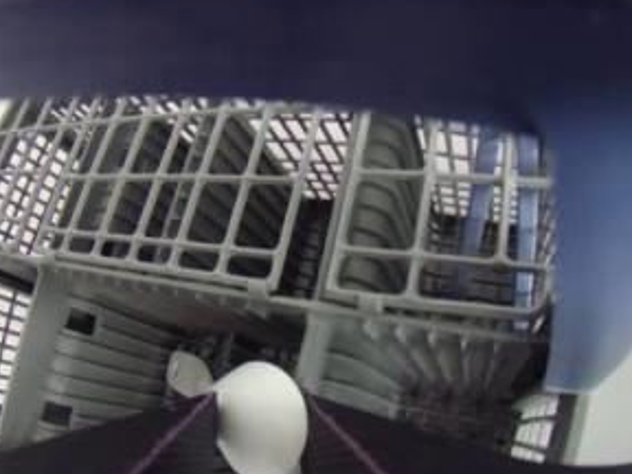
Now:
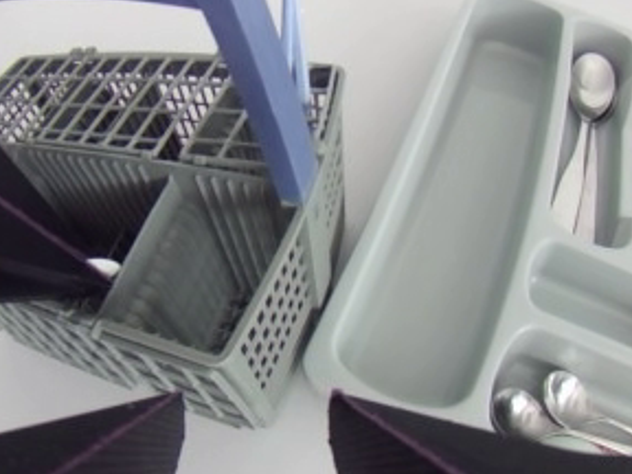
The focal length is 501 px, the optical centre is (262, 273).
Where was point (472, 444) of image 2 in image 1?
on the gripper
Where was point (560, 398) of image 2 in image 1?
out of view
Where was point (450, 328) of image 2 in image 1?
out of view
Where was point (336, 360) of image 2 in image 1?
out of view
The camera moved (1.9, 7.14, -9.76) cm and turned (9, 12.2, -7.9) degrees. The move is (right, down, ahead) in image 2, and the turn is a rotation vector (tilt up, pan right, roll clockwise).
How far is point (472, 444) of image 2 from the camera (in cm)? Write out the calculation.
Same point in image 1: it moves with the camera, so can't triangulate
Depth by eye ≈ 7.6 cm
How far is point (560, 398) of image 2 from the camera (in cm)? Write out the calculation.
Same point in image 1: out of view, so can't triangulate
Depth by eye ≈ 22.3 cm
